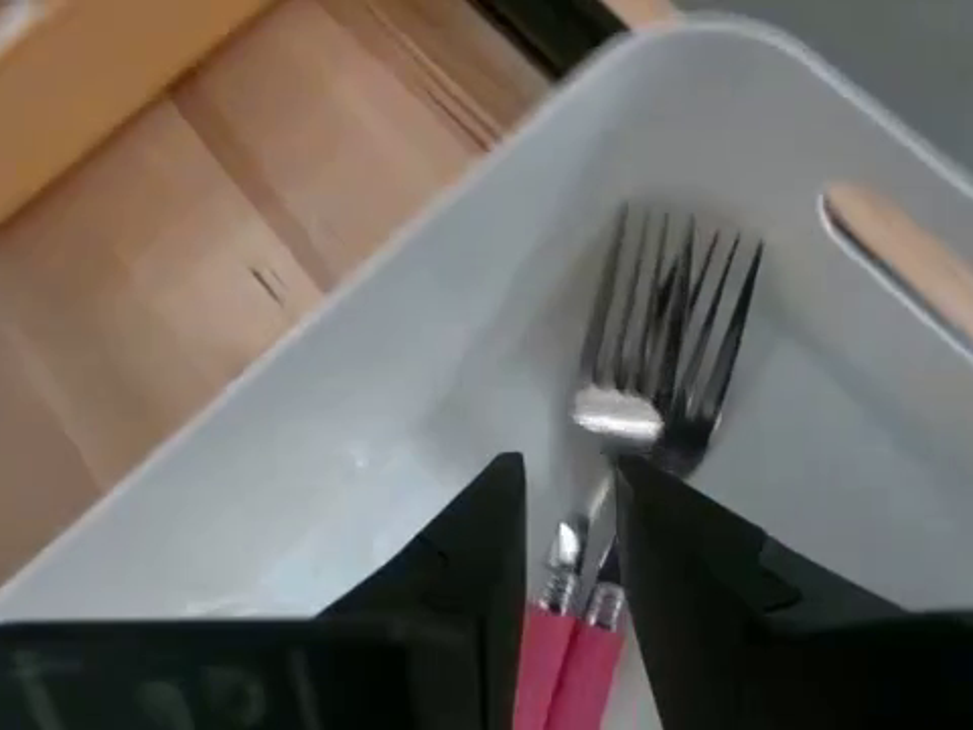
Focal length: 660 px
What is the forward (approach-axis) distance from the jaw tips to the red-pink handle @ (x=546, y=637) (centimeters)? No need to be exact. roughly 3 centimeters
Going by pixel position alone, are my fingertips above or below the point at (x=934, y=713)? above
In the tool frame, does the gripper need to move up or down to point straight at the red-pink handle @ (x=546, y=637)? down
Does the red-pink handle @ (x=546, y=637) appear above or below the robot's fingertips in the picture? below
